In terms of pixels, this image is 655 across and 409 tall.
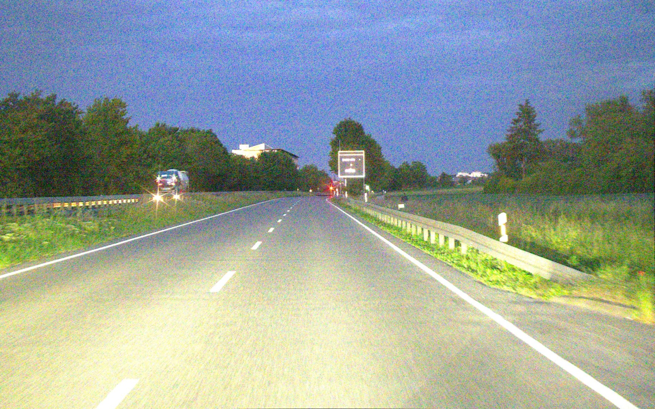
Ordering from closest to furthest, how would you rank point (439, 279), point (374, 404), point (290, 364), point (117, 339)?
point (374, 404) < point (290, 364) < point (117, 339) < point (439, 279)

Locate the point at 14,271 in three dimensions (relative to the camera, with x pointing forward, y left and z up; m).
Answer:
(19.88, 5.29, -1.20)

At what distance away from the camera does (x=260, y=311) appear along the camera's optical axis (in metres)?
14.1

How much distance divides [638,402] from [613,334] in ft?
12.3

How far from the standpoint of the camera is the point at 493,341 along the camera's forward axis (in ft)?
37.9

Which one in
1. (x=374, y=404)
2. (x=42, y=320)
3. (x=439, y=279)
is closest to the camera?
(x=374, y=404)

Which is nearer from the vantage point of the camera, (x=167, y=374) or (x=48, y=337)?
(x=167, y=374)

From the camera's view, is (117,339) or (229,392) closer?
(229,392)

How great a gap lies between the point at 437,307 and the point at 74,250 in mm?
13179

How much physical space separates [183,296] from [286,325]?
3.50m

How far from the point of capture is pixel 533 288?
17.8 metres

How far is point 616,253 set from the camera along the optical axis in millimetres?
21413

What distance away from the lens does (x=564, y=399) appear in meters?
8.38

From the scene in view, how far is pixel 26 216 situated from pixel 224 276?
11.1 metres

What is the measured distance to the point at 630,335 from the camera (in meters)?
12.0

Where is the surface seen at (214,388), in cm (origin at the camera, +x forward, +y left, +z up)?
(871, 83, -139)

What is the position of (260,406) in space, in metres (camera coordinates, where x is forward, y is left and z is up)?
(8.04, 0.45, -1.41)

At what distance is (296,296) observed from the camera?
631 inches

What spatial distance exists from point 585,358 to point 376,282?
8.06 meters

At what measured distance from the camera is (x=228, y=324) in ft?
41.7

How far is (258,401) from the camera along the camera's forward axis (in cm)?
826

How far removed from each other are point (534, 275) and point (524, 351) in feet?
27.5
